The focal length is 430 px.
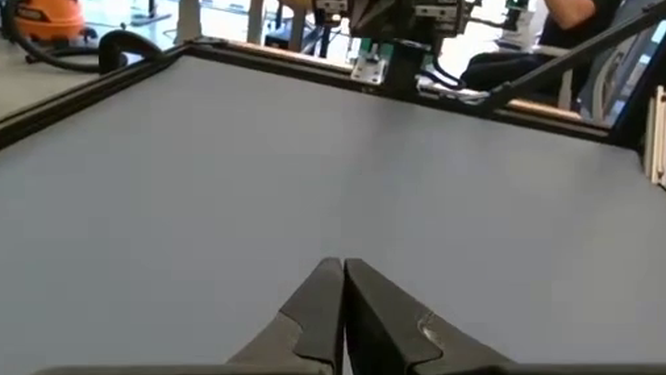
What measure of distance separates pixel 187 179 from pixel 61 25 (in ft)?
12.256

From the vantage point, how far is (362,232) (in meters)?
0.398

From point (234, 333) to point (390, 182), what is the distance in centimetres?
28.0

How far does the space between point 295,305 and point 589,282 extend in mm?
407

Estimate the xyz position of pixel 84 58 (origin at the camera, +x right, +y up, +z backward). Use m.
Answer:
(-2.022, 1.051, -3.352)

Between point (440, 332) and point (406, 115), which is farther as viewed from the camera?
point (406, 115)

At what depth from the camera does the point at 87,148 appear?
0.427m

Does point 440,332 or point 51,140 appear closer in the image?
point 440,332

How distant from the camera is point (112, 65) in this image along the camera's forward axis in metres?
0.658

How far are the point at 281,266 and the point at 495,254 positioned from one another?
8.17 inches

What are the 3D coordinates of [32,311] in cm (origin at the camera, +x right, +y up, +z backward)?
(-18.3, -7.5, -24.1)

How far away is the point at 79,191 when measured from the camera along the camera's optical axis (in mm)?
361

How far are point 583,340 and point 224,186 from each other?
0.331 m

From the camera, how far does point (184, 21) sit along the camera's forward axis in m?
2.170

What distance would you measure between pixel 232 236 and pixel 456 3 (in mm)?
367

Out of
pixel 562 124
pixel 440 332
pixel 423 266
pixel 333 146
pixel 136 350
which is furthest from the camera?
pixel 562 124

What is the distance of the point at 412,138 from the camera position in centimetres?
61.6

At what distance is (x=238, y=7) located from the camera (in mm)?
3399

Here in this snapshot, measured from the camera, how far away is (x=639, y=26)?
0.636 metres

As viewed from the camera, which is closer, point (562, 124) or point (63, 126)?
point (63, 126)

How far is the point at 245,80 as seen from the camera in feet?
2.319

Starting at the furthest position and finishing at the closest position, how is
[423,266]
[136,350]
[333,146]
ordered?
1. [333,146]
2. [423,266]
3. [136,350]

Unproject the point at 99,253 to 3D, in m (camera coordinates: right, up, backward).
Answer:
(-0.172, -0.048, -0.299)
